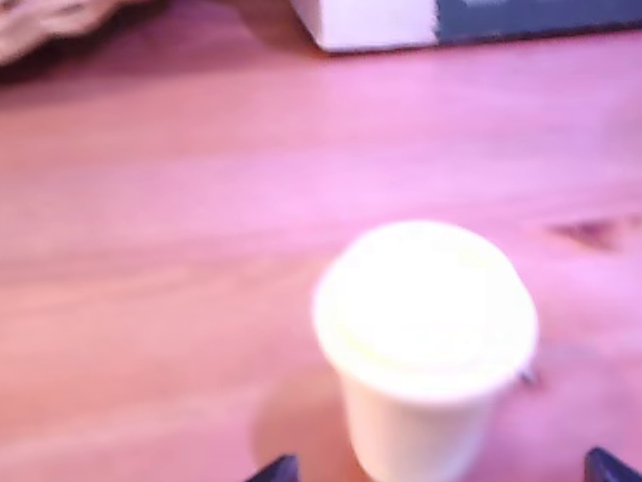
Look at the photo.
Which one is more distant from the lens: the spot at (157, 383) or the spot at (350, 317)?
The spot at (157, 383)
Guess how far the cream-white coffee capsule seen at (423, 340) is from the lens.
Approximately 0.125 m
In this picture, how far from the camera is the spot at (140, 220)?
Approximately 0.219 m
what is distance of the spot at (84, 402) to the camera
Approximately 0.171 m
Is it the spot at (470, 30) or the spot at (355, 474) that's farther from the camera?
The spot at (470, 30)
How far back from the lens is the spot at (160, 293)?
Approximately 0.196 m
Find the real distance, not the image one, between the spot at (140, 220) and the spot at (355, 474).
Approximately 0.099 m
